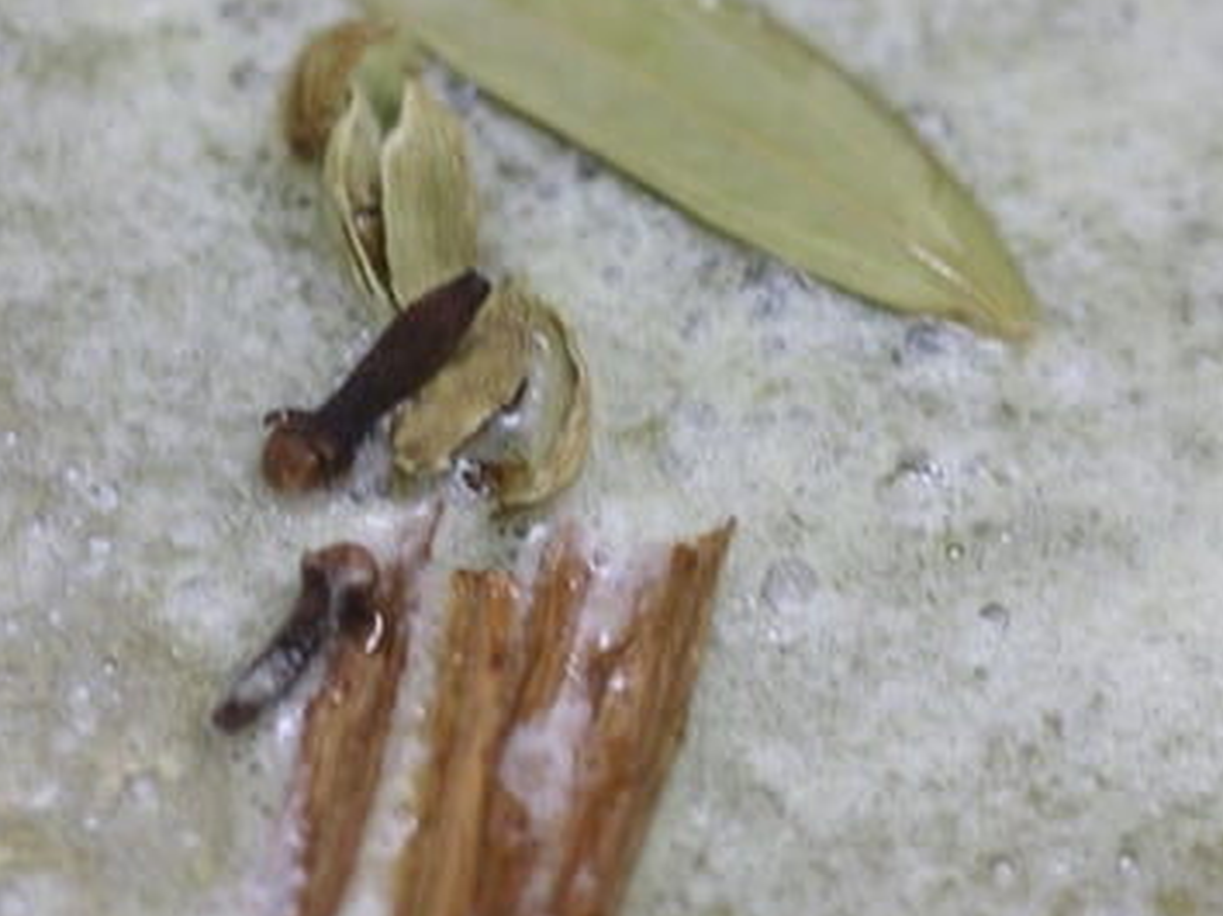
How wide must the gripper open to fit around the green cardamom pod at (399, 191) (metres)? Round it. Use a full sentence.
In reality, the green cardamom pod at (399, 191) is 0.01 metres wide.
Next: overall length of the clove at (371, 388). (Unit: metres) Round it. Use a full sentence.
The span of the clove at (371, 388) along its longest direction is 0.02 metres.
